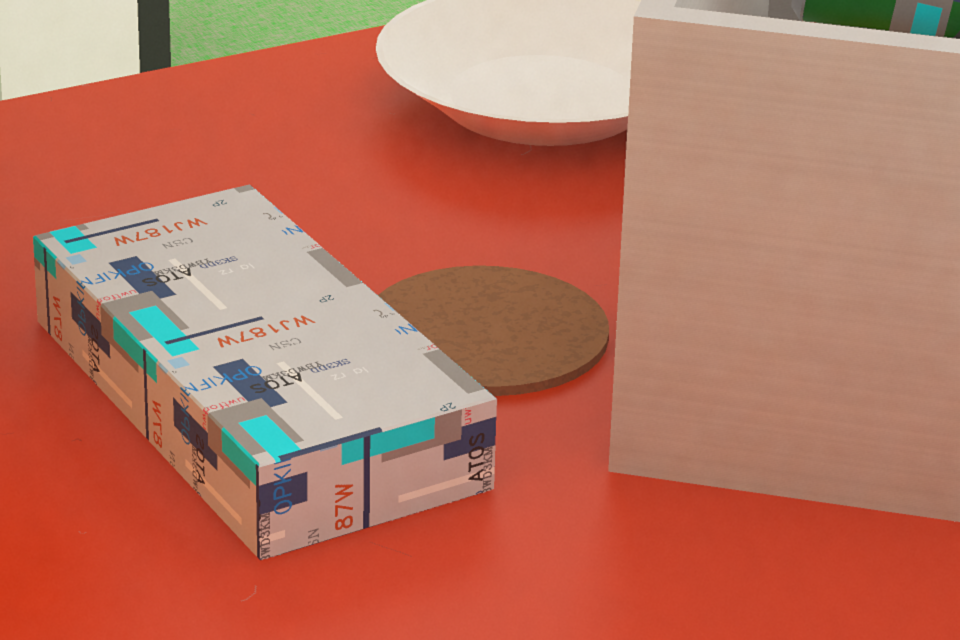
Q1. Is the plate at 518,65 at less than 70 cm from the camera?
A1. no

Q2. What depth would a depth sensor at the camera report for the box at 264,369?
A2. 97.3 cm

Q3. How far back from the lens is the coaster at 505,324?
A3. 107.2 cm

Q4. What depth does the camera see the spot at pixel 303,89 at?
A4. 125.9 cm

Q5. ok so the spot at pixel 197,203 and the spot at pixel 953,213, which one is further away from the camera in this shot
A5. the spot at pixel 197,203

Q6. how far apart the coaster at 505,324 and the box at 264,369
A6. 13.0 cm

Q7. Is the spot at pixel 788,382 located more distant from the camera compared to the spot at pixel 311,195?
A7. no

